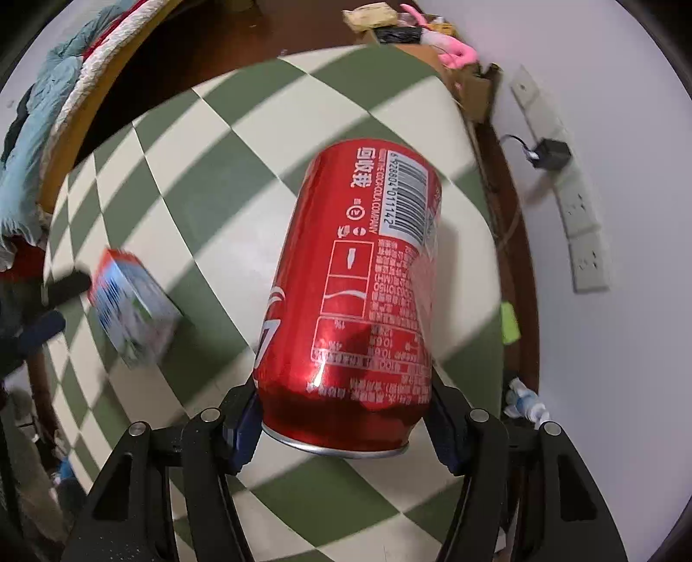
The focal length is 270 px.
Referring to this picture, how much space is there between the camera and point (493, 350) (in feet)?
0.450

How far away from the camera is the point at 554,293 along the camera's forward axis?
1.296ft

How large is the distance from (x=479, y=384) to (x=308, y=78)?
0.258m

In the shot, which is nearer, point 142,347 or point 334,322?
point 334,322

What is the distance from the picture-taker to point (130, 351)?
5.13 inches

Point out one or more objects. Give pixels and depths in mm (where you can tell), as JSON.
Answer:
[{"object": "checkered table", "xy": [242, 130], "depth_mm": 169}, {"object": "red can", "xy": [355, 294], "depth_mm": 84}, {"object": "bed", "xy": [48, 126]}]

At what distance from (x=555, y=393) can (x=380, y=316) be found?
54.1 centimetres

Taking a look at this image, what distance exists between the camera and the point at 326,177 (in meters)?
0.100

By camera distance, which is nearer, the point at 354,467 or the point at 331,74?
the point at 354,467

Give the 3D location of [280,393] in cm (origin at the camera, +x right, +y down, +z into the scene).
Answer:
(-2.0, 3.2, 8.0)

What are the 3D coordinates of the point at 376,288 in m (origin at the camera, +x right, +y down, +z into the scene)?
(0.010, -0.001, 0.085)

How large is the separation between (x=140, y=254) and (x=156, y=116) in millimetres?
166

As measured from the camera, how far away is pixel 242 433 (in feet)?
0.234

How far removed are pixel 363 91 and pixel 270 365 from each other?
19.6cm

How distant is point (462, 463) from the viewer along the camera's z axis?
2.38 inches

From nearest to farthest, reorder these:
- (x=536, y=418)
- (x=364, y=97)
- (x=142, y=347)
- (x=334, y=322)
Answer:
(x=334, y=322) < (x=142, y=347) < (x=364, y=97) < (x=536, y=418)

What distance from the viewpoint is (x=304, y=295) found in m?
0.088

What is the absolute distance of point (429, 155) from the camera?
0.150 metres
